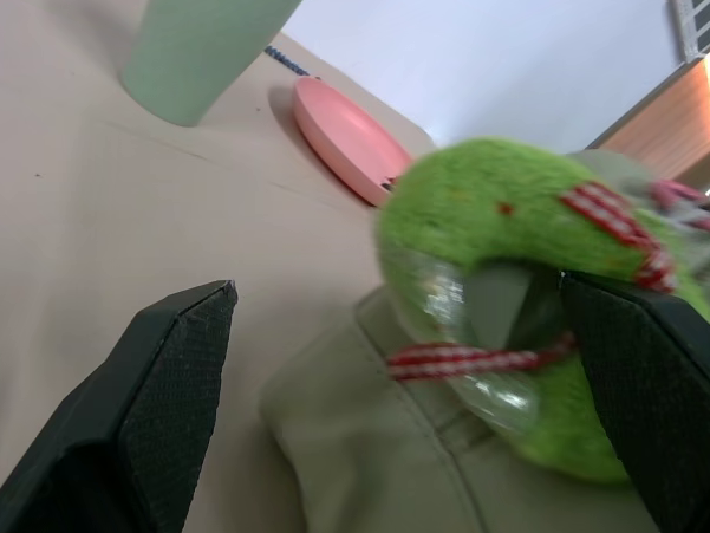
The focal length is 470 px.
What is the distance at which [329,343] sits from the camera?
0.152 m

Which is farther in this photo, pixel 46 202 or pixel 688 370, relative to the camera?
pixel 46 202

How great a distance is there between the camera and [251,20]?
0.826ft

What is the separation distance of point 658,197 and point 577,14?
3.013 feet

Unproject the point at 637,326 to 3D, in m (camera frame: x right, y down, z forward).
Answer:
(0.047, 0.010, 0.076)

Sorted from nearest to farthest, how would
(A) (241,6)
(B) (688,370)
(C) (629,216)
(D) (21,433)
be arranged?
(B) (688,370)
(C) (629,216)
(D) (21,433)
(A) (241,6)

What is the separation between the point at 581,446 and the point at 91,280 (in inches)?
6.49

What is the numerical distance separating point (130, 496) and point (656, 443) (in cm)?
7.6

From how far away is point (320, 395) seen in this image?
147mm

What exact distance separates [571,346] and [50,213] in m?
0.186

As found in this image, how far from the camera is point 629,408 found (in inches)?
3.01

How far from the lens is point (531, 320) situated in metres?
0.104

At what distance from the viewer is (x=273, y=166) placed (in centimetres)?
34.0

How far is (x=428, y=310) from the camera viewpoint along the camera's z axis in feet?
0.318

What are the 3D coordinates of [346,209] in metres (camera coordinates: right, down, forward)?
(-0.006, -0.047, 0.380)

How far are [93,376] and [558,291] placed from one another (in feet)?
0.310

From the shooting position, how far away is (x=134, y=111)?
265 mm

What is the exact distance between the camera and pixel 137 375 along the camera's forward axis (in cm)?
6.5

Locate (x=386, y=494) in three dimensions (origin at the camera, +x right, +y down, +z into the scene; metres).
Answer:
(0.008, 0.059, 0.120)

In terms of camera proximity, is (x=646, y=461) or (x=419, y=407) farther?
(x=419, y=407)

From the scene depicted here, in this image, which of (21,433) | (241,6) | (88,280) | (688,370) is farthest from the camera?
(241,6)

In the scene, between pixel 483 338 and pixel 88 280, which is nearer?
pixel 483 338
